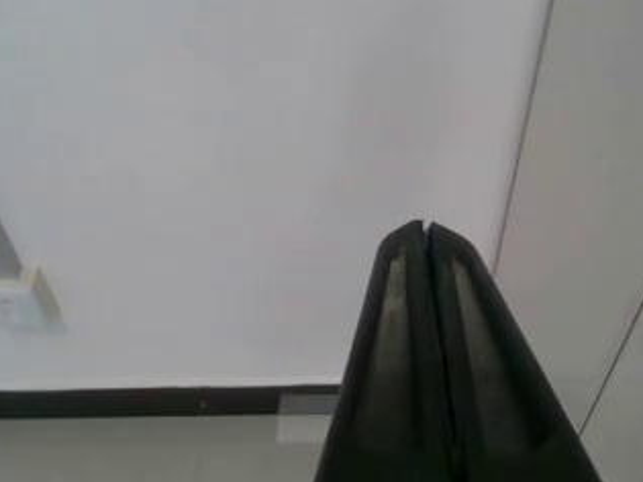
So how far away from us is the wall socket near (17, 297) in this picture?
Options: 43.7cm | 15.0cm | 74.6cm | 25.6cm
74.6cm
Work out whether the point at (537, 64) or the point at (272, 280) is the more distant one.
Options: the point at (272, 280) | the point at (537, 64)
the point at (272, 280)
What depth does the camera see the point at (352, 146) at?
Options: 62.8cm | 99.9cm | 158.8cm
62.8cm
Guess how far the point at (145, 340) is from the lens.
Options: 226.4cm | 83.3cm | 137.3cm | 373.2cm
83.3cm
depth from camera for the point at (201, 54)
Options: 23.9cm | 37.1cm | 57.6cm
57.6cm
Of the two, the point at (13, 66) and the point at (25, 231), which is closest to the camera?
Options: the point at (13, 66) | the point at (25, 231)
the point at (13, 66)
